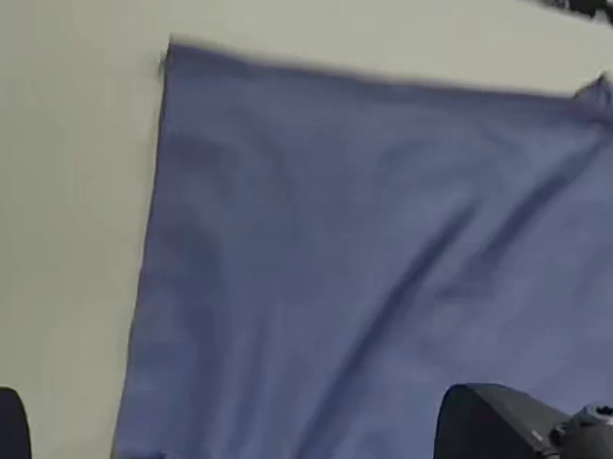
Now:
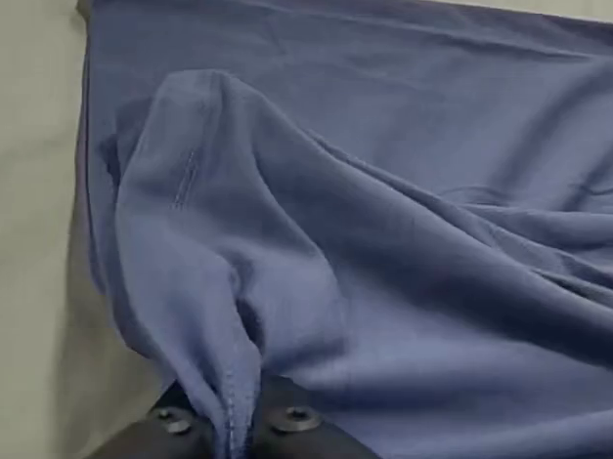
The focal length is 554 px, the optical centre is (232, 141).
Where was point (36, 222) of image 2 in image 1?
[69, 300]
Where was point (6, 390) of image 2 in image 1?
[37, 406]
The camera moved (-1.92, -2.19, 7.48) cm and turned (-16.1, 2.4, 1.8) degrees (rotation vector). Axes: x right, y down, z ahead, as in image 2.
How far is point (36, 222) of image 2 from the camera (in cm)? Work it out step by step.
Same point in image 1: (69, 300)
Lens distortion: too large to triangulate
Estimated depth ≈ 18.5 cm
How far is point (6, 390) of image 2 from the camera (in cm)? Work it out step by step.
Same point in image 1: (37, 406)
Lens distortion: too large to triangulate
Estimated depth ≈ 14.2 cm
